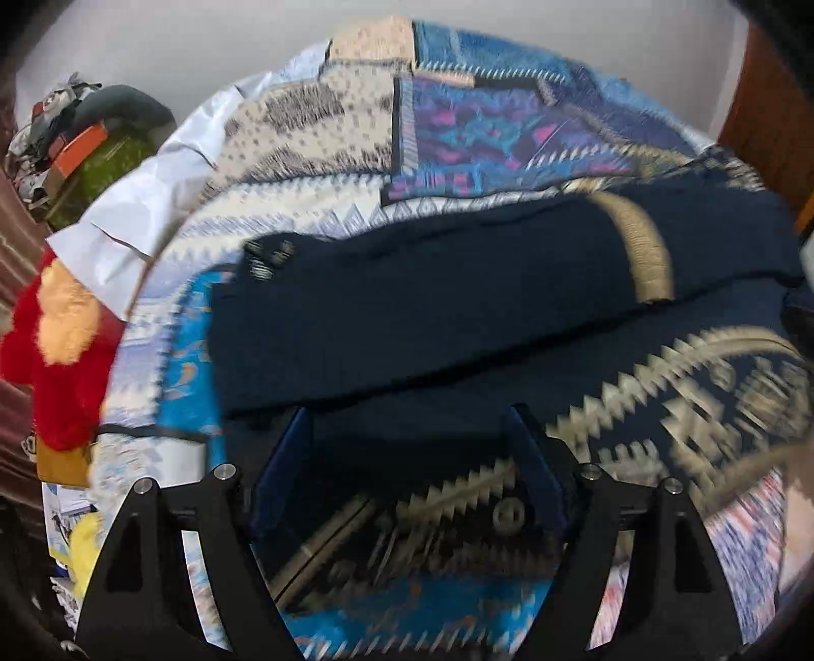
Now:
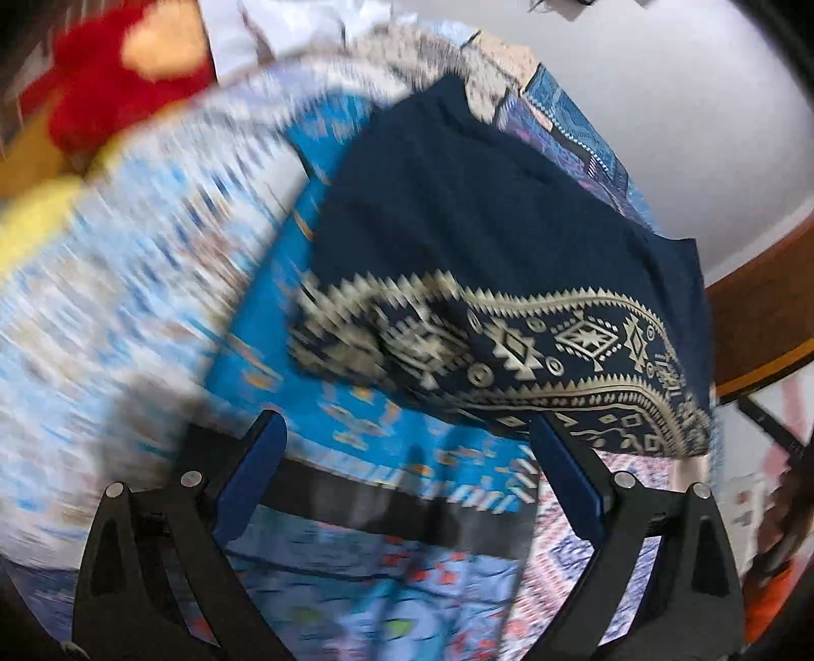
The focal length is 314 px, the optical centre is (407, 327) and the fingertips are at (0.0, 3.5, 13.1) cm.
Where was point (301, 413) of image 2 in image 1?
[324, 632]
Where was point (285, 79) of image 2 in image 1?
[157, 290]
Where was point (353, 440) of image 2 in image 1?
[386, 626]
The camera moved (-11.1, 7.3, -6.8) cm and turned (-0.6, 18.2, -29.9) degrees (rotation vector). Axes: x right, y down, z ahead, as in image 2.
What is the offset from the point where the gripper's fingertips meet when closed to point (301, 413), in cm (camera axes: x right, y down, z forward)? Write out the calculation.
Match in image 1: (324, 632)
Lens distortion: too large to triangulate
Depth ~ 14.0 cm
Right of the camera ~ -5.1 cm
Down from the camera ~ 4.1 cm
Offset = (right, down, depth) - fingertips = (-5.1, 4.1, 14.0) - (0.0, 3.5, 13.1) = (-5.1, 0.6, 0.9) cm
Between the fingers? no
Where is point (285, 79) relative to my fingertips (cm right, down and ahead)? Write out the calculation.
Match in image 1: (157, 290)
Lens distortion: too large to triangulate
Depth ~ 18.5 cm
Right of the camera ~ -10.2 cm
Down from the camera ~ -20.8 cm
Offset = (right, down, depth) - fingertips = (-10.2, -20.8, 18.5) - (0.0, 3.5, 13.1) = (-10.2, -24.3, 5.4) cm
Between the fingers? no
